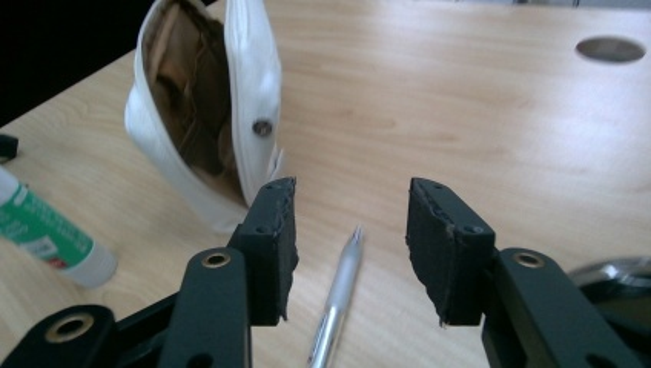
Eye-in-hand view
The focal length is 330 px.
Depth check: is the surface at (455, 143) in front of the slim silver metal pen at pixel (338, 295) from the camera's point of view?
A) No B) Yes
A
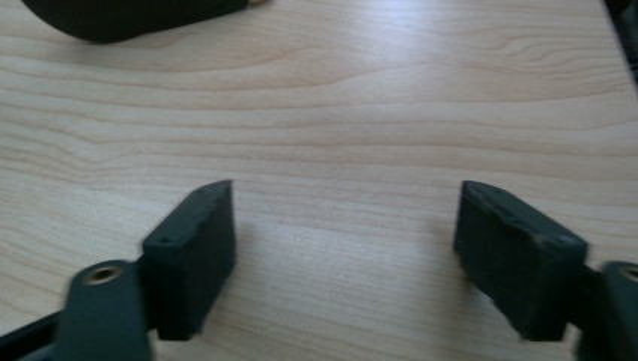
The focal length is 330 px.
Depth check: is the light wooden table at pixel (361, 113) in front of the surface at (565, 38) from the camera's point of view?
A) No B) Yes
B
